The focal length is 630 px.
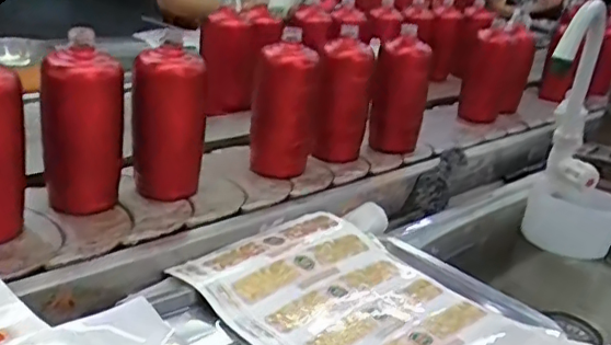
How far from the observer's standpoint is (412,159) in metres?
1.023

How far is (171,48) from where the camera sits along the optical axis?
708mm

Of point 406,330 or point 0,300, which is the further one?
point 406,330

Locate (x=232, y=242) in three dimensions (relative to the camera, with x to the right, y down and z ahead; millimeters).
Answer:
(-77, 74, 667)

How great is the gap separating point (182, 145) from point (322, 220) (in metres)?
0.185

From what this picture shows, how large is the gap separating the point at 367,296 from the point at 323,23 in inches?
29.23

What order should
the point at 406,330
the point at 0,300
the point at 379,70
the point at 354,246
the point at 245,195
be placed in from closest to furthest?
the point at 0,300, the point at 406,330, the point at 354,246, the point at 245,195, the point at 379,70

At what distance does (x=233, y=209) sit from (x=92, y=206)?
0.513 feet

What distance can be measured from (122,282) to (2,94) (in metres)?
0.203

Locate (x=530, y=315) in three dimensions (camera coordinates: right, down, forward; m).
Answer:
(0.215, 0.137, 0.599)

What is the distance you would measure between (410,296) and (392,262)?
79 mm

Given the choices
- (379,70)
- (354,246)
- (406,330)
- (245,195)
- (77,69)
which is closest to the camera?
(406,330)

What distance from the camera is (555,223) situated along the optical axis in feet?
3.423

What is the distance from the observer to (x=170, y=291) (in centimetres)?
60.1

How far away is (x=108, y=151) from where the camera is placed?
2.251 ft

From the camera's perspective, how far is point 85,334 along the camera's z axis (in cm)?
47.9

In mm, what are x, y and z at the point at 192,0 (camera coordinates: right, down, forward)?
(-347, -526, 1925)

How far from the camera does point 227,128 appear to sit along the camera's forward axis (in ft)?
3.344

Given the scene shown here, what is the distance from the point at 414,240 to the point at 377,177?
0.621 ft

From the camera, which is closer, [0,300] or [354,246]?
[0,300]

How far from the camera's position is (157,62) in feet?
2.296

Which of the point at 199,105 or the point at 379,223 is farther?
the point at 379,223

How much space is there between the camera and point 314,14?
124.3cm
